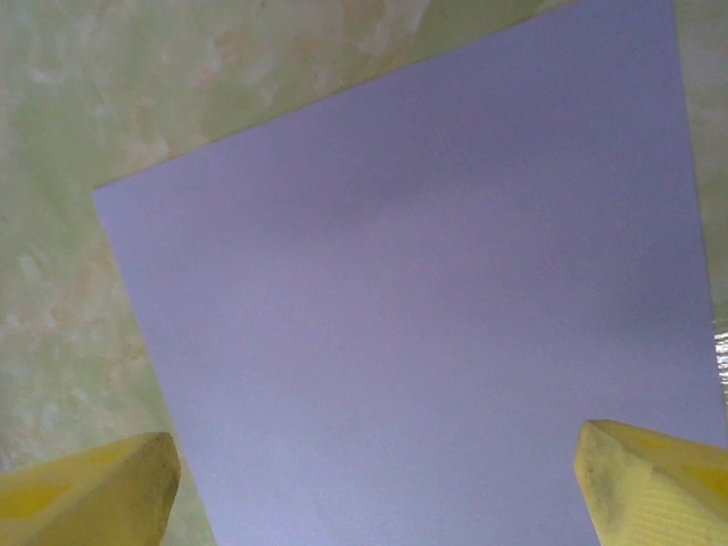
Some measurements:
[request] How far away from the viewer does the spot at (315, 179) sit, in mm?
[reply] 137
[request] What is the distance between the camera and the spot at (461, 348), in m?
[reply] 0.13
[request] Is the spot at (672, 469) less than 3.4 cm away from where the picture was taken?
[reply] No
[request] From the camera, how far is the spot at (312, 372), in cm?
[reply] 16
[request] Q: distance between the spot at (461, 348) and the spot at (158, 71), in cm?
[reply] 14
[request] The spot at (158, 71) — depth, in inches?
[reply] 6
